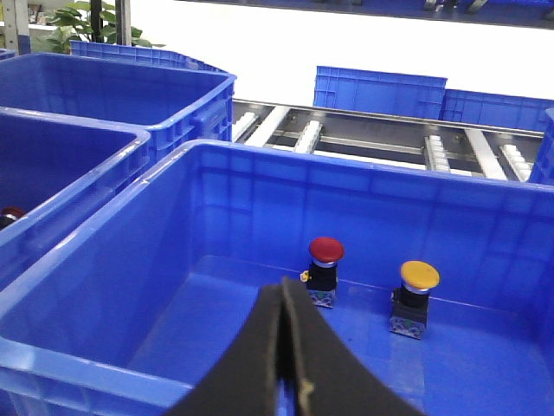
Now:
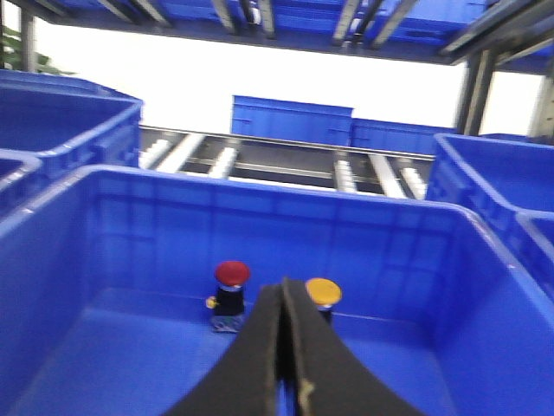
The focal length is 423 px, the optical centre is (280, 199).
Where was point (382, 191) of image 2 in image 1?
[480, 170]
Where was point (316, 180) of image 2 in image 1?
[405, 156]
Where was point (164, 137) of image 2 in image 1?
[250, 109]
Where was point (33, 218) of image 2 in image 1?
[147, 189]
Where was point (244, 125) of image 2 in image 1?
[328, 97]
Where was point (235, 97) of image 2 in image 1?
[319, 68]
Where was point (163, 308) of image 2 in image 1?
[257, 278]
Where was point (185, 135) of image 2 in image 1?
[271, 108]
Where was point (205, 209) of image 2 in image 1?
[301, 185]
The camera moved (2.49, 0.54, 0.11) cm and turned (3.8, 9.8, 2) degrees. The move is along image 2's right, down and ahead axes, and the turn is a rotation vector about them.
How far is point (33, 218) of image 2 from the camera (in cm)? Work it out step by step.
Same point in image 1: (147, 189)
Lens distortion: small
Without the rotation = (147, 189) rotated by (-3.8, -9.8, -2) degrees = (62, 224)
Shift in x = 62 - 33 = 29 px
Pixels from centre = 62 - 280 = -218 px
Depth = (focal length × move right - pixels from centre × move ahead) / shift = (423 × 2.49 - (-218) × 0.11) / 29 = (1053.27 - (-23.98)) / 29 = 1077.25 / 29 = 37.1 cm
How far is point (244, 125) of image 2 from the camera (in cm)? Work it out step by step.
Same point in image 1: (328, 97)
Lens distortion: small
Without the rotation = (328, 97) rotated by (-3.8, -9.8, -2) degrees = (252, 126)
Shift in x = 252 - 244 = 8 px, too small to triangulate
Estimated depth ≈ 126.0 cm
